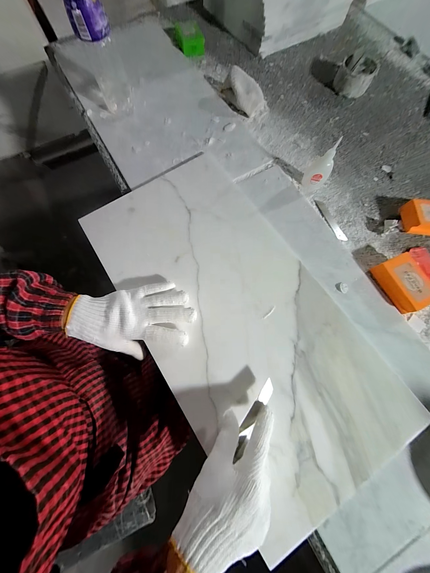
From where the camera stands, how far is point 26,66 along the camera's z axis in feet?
3.361

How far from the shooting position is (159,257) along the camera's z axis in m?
0.366

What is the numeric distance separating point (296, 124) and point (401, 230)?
33.2 cm

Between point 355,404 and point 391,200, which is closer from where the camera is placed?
point 355,404

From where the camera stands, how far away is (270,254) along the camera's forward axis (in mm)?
364

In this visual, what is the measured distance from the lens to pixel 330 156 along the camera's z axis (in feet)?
1.146

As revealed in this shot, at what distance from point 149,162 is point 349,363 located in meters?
0.549

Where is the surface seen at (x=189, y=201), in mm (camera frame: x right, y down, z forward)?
(-52, -171, 395)

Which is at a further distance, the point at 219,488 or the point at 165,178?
the point at 165,178

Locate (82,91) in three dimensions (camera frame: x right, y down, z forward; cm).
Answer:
(-33.4, -49.0, 49.8)

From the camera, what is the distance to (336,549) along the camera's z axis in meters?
0.262

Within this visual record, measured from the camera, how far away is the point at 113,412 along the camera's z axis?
13.34 inches

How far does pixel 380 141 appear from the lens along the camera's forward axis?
45.4 centimetres

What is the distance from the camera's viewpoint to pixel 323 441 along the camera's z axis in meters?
0.287

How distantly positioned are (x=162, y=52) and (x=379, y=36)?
59.5 centimetres

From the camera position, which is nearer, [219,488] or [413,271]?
[219,488]

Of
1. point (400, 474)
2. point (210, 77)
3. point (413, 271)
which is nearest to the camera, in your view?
point (400, 474)

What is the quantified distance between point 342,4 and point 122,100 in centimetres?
60.9

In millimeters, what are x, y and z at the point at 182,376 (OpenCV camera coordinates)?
(-51, 141, 310)

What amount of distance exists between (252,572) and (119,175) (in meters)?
2.046

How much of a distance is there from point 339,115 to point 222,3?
0.455 meters

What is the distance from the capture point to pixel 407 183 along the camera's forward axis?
1.398ft

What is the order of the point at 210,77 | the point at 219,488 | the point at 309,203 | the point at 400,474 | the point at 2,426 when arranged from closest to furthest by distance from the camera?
the point at 2,426 < the point at 219,488 < the point at 400,474 < the point at 309,203 < the point at 210,77
